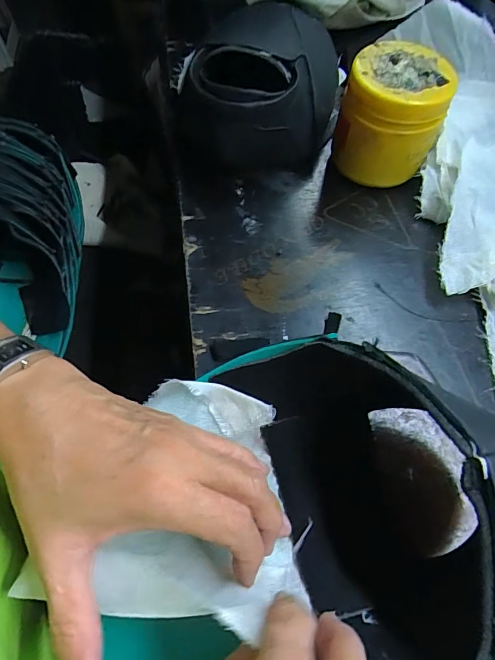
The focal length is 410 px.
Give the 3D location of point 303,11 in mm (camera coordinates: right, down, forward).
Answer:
(62, -351, 457)

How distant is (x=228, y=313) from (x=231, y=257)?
58 millimetres

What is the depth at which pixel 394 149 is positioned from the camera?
36.5cm

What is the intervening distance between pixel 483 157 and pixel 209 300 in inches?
11.44

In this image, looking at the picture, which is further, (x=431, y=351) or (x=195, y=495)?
(x=431, y=351)

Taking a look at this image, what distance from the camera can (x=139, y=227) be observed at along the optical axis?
67.4 centimetres

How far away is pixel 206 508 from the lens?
7.59 inches

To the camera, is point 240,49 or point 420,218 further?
point 420,218

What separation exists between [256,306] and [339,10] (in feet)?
1.182

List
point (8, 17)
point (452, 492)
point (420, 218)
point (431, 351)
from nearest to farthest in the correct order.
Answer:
point (452, 492)
point (431, 351)
point (420, 218)
point (8, 17)

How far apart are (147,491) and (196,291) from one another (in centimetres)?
19.5

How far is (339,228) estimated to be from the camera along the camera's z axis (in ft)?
1.294

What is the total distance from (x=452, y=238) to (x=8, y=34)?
2531mm

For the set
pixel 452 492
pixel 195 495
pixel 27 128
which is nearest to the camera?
pixel 195 495

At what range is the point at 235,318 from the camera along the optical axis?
343 mm

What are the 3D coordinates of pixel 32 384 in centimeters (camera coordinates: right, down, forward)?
(-11.1, 2.8, 21.4)

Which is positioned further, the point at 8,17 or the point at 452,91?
the point at 8,17

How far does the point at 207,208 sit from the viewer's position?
0.403 metres

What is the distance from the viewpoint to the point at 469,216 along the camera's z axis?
364 mm

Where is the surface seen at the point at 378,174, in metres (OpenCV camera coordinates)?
(0.122, -0.145, 0.388)

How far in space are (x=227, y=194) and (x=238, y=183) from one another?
16 millimetres

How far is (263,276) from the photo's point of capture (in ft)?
1.196

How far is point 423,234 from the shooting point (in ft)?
1.296
